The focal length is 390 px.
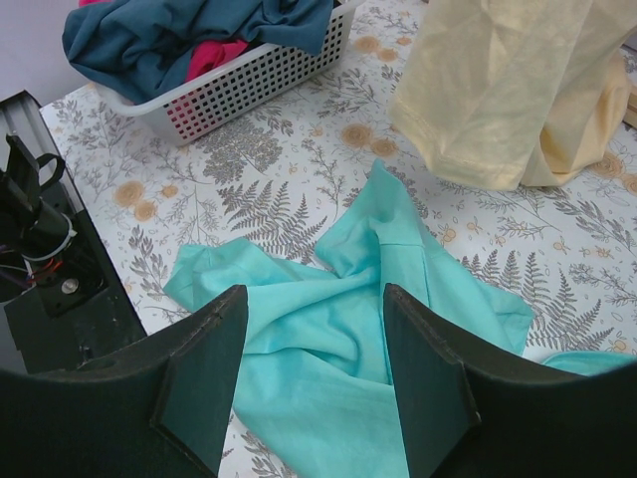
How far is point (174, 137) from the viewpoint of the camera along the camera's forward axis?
1.632 feet

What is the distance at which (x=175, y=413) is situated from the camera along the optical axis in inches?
2.99

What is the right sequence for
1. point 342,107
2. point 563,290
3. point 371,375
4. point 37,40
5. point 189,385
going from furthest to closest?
point 37,40, point 342,107, point 563,290, point 371,375, point 189,385

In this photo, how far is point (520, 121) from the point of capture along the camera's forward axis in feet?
0.84

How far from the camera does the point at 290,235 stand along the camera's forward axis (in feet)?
1.46

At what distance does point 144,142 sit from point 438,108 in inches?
17.11

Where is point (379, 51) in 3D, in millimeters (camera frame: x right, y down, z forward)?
(90, -285, 576)

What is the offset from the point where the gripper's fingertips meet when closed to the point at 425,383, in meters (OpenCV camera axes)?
(0.026, 0.014, -0.058)

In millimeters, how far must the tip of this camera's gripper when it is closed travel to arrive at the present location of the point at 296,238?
297

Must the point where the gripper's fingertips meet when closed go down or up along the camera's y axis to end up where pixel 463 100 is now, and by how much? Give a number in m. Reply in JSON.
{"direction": "up", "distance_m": 0.108}

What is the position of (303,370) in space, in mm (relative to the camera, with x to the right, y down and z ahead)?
(-14, 109, 334)

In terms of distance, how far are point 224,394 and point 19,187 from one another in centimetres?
39.3

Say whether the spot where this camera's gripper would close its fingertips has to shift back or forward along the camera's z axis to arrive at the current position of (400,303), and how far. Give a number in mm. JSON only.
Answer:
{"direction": "back", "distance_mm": 27}

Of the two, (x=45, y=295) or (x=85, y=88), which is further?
(x=85, y=88)

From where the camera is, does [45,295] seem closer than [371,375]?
No

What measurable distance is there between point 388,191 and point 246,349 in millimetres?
201

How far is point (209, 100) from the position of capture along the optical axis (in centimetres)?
46.7

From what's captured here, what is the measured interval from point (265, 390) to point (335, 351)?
2.77 inches

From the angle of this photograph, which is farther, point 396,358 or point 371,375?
point 371,375

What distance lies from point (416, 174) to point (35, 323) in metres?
0.47

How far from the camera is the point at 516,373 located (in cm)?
6.7

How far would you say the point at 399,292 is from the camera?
0.431ft

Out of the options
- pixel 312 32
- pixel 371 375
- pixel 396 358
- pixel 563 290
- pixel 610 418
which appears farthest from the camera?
pixel 312 32

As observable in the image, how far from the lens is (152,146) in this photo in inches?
21.22

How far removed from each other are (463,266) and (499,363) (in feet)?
1.03

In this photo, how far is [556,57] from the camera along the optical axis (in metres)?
0.22

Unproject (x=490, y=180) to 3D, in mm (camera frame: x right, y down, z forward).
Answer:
(126, -46, 285)
